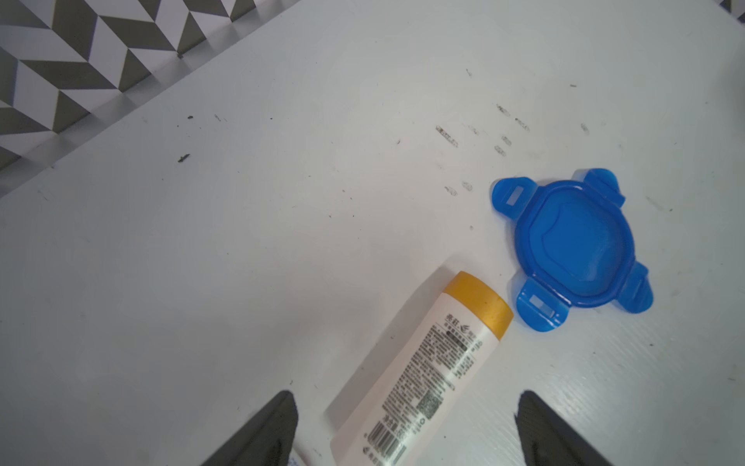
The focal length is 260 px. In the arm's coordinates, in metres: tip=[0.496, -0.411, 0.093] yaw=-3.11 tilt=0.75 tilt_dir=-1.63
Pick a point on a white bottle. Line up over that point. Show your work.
White bottle: at (389, 429)
Going straight down, the gripper lands at: (388, 373)
Gap right in the image ≈ 0.000 m
Gap up in the image ≈ -0.024 m
Image right, in the arm's axes = (cos(yaw), sin(yaw)) = (cos(-3.11), sin(-3.11)) = (-1.000, -0.032)
Image up, in the arm's axes = (-sin(yaw), cos(yaw)) = (0.032, -1.000)
Move = gap right · image right + gap up · image up = 0.000 · (-1.000, -0.032) + (-0.024) · (0.032, -1.000) = (-0.001, 0.024) m
Target = tip + move = (0.496, -0.411) + (-0.001, 0.024) = (0.495, -0.387) m
Distance to move = √((-0.001)² + 0.024²) = 0.024 m
Lined up to begin with (within 0.02 m)? 0.024 ≥ 0.02, so no
